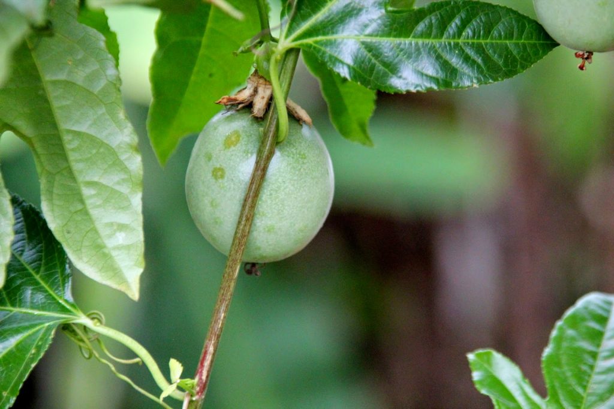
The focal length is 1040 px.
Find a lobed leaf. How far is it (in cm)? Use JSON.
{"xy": [344, 101], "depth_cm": 45.8}
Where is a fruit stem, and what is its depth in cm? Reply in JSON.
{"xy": [241, 237], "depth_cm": 38.6}
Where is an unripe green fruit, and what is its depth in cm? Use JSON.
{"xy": [279, 192], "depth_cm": 39.8}
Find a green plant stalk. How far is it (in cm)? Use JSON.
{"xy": [134, 349], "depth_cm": 38.6}
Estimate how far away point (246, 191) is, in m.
0.40
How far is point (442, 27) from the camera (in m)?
0.39
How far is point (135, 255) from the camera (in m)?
0.37
